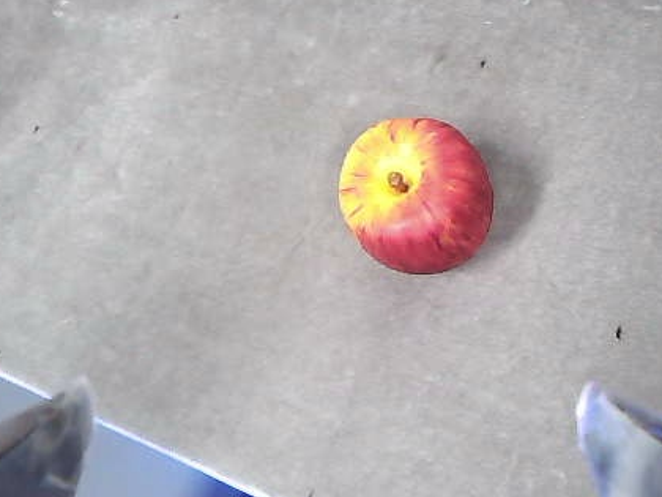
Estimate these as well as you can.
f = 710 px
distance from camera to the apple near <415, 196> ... 30.8 centimeters
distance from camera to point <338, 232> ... 38.5 centimeters
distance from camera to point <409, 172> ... 31.3 centimeters
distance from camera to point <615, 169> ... 34.7 centimeters
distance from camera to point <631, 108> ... 35.6 centimeters
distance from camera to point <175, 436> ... 37.2 centimeters
